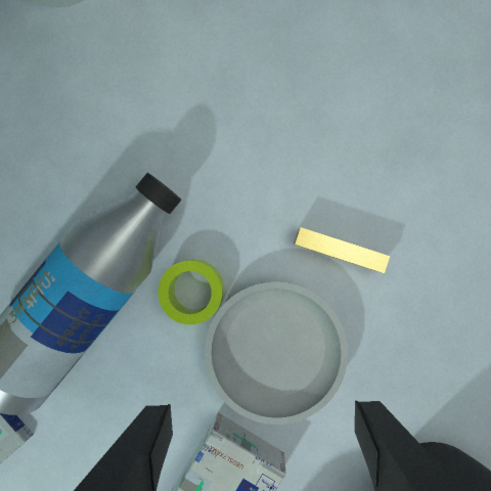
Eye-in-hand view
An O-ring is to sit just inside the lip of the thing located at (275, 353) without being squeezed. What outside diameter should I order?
Approx. 3.7 inches.
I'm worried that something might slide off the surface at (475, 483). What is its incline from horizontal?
Approx. 88°.
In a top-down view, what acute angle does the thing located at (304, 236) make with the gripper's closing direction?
Approx. 20°.
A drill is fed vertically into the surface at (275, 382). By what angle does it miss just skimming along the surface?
Approx. 90°.
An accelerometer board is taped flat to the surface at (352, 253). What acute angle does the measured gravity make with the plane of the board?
Approx. 90°.
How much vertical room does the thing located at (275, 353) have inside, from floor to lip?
Approx. 0.6 inches.
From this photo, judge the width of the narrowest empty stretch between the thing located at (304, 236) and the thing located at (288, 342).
Approx. 1.1 inches.
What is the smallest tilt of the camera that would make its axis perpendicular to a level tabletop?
Approx. 3°.
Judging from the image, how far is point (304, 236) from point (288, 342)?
Approx. 3.3 inches.
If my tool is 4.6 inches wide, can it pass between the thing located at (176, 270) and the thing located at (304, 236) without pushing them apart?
Nope.
